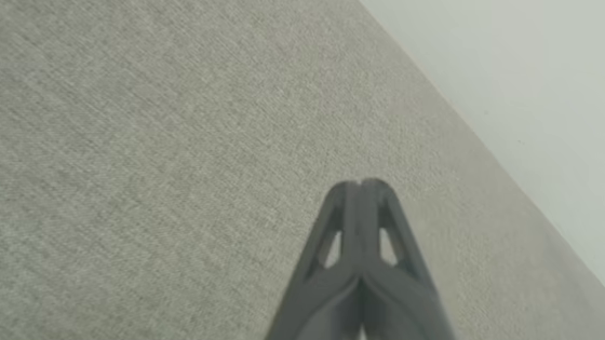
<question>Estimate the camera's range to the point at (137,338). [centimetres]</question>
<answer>Somewhere near 18.3 centimetres.</answer>
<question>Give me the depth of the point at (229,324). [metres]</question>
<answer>Depth: 0.206 metres.</answer>
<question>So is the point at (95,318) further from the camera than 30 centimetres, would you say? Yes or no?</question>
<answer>No</answer>
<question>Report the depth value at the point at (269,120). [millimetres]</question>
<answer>271 millimetres from the camera.</answer>
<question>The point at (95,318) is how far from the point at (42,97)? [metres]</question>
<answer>0.078 metres or so.</answer>
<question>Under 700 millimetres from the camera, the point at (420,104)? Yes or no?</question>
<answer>Yes</answer>
